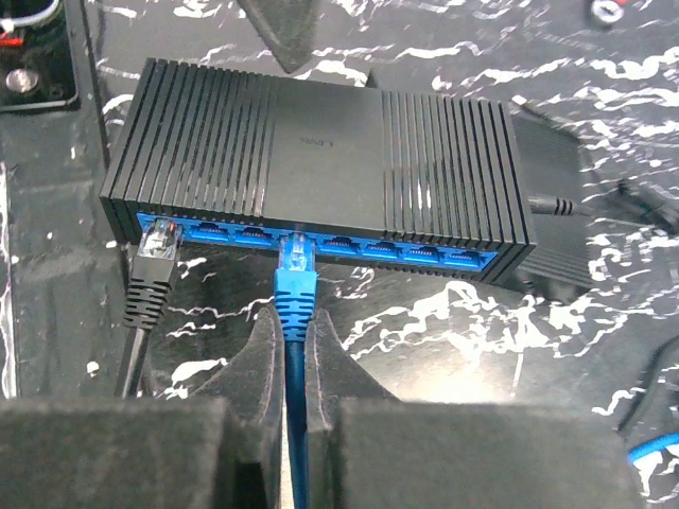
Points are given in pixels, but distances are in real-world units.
Between the point at [241, 181] and the point at [387, 318], the distance is 181 millimetres.
Between the point at [259, 191] and the point at [614, 164], the greater distance from the camera belongs to the point at [614, 164].
In this image, the depth of the point at [375, 368] is roughly 282 millimetres.
